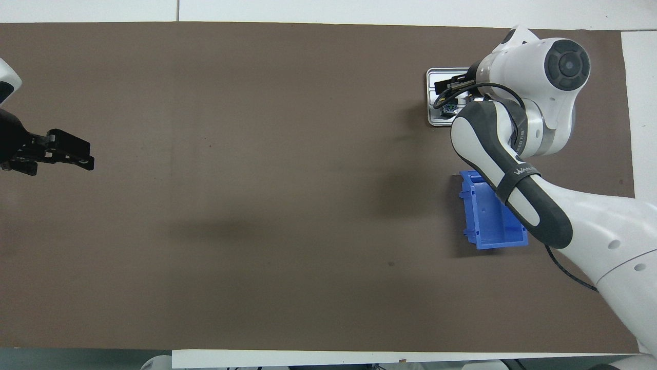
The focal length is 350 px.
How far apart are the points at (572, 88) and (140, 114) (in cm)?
88.4
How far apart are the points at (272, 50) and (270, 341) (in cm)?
70.4
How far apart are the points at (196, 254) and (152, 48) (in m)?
0.522
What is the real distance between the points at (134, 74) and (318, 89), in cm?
46.0
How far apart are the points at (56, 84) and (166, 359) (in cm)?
74.8
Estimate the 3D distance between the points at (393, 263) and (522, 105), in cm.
45.8
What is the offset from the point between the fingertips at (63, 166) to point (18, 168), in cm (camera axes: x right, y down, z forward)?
-4.3, 0.5, -3.2
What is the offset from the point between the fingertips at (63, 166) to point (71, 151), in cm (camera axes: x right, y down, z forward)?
6.9, -1.5, -7.8
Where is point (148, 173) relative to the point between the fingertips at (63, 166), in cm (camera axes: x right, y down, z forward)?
-1.7, 0.3, 29.5
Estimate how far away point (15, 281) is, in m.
0.823
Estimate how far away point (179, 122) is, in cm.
85.7
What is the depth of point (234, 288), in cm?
83.5
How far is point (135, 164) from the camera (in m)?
0.848
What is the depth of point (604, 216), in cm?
39.9
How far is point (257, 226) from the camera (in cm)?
84.3
